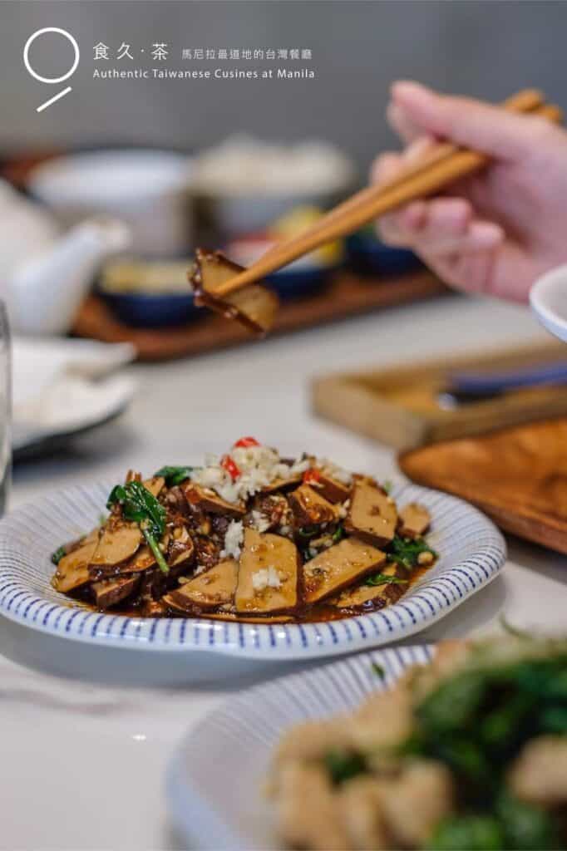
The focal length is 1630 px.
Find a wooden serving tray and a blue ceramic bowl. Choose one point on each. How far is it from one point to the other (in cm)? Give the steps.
Wooden serving tray: pixel (288, 316), depth ≈ 114.6 cm
Blue ceramic bowl: pixel (151, 308), depth ≈ 109.0 cm
Difference across the image ≈ 9.1 cm
Depth difference = 114.6 - 109.0 = 5.6 cm
Distance = √(difference across the image² + depth difference²) = √(9.1² + 5.6²) = 10.7 cm
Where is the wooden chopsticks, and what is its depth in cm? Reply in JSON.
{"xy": [387, 196], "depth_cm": 83.9}
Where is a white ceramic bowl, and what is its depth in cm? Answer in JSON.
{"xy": [122, 194], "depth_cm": 123.7}
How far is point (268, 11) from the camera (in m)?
1.549
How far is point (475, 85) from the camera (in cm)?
169.4
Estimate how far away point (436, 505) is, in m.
0.761
